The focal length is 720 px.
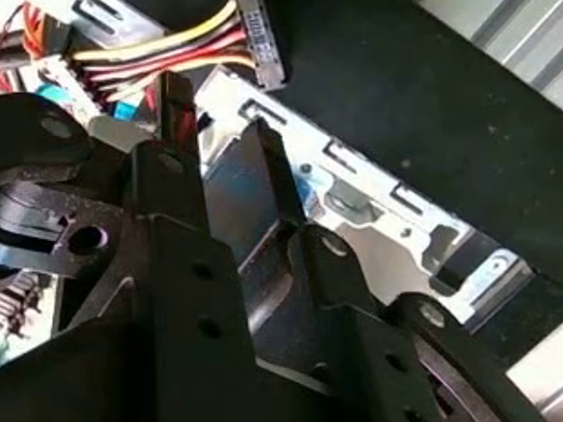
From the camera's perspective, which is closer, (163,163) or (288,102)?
(163,163)

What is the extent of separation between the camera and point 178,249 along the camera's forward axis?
0.094m

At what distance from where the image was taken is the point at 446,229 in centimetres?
20.5

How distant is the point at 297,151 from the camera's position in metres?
0.183

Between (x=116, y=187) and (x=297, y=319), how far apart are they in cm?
3.6

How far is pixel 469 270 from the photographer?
206mm

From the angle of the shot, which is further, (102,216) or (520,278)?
(520,278)

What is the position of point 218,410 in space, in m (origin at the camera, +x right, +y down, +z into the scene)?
(-0.006, 0.020, 0.073)

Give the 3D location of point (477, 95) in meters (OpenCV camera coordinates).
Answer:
(0.045, -0.027, 0.174)

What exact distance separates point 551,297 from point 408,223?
0.136 feet

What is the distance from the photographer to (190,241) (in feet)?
0.319

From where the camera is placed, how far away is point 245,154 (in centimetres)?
15.5

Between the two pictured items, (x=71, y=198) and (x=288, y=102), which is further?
(x=288, y=102)

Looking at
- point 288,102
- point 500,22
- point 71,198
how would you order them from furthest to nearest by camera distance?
point 500,22
point 288,102
point 71,198

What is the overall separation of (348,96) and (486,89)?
0.104 ft

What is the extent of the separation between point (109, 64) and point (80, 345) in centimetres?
9.5

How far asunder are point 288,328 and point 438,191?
0.274ft

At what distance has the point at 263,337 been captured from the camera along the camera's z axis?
0.121 m

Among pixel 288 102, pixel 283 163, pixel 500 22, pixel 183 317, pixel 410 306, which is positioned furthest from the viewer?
pixel 500 22

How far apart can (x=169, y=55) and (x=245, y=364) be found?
0.308 feet

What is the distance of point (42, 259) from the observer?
0.106 metres

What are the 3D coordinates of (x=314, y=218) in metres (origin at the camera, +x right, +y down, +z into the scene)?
(0.009, 0.002, 0.210)

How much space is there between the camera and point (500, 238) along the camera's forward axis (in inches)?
7.67
